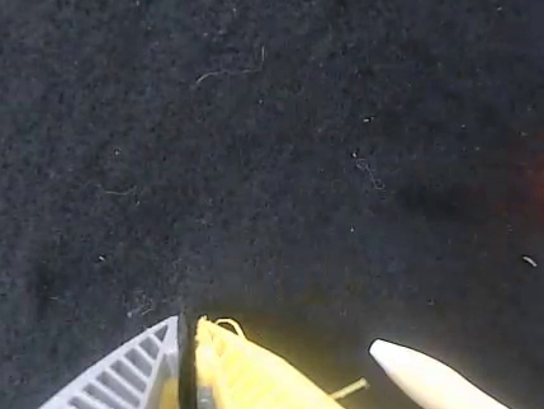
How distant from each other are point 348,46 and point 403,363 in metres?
0.07

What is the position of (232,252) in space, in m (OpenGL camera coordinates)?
(-0.009, -0.011, -0.133)

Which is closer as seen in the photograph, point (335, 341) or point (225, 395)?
point (225, 395)

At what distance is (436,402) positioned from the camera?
0.404ft

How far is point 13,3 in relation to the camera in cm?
13.4

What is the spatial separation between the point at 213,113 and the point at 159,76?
15mm

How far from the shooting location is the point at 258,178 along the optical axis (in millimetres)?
136

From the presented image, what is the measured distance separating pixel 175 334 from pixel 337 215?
0.05 m

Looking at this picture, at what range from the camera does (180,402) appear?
121mm

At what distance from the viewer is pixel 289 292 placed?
0.13m

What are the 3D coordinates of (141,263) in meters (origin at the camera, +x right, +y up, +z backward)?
(-0.030, -0.014, -0.130)

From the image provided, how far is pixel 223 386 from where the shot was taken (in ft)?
0.33

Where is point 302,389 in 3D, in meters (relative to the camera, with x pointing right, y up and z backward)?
(0.005, -0.032, -0.098)

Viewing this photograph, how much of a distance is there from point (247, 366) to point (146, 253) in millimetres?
40

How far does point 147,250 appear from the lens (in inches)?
5.16

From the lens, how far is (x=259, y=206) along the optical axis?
135 mm

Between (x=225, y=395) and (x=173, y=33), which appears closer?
(x=225, y=395)

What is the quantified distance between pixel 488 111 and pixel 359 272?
0.05 meters

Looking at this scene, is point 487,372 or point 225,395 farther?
point 487,372

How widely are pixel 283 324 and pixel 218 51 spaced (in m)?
0.07

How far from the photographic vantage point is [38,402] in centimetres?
12.5
